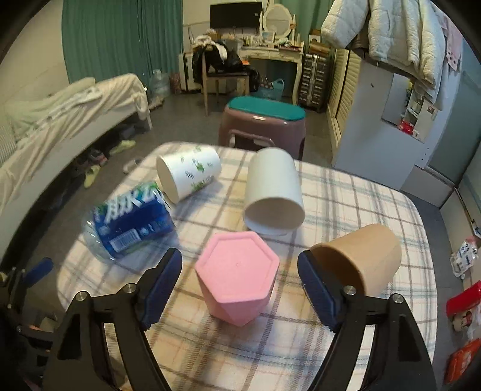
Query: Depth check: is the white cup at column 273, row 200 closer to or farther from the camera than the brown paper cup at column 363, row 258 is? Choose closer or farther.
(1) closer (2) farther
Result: (2)
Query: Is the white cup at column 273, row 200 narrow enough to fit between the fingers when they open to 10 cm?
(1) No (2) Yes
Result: (2)
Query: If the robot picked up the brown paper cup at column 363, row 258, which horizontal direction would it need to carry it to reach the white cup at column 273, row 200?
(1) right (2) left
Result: (2)
